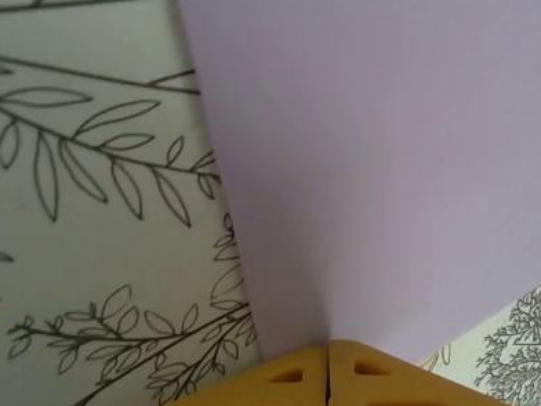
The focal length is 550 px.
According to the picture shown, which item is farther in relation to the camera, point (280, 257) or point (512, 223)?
point (512, 223)

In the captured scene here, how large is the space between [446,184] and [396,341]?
0.03 m

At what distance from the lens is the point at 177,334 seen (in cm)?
7.9

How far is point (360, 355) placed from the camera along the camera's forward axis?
0.09 m

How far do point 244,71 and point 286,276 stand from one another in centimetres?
3.3

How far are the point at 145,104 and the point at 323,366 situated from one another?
1.83 inches

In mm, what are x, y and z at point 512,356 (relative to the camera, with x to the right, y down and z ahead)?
(58, 37, 128)

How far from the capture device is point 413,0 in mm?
74

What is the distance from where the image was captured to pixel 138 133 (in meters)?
0.06

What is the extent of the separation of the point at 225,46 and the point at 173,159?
1.5 cm

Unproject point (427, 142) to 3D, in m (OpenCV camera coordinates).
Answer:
(0.026, -0.010, 0.086)

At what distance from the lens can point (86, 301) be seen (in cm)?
7.0

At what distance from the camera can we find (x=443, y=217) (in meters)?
0.10

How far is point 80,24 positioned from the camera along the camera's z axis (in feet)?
0.19

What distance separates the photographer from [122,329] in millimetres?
74

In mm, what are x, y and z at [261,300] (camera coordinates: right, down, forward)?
(-1, 15, 83)

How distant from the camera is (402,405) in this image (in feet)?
0.23

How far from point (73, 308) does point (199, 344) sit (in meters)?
0.02

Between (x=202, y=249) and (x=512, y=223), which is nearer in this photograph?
(x=202, y=249)

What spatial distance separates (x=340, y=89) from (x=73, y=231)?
0.04 m

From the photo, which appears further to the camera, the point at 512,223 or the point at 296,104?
the point at 512,223
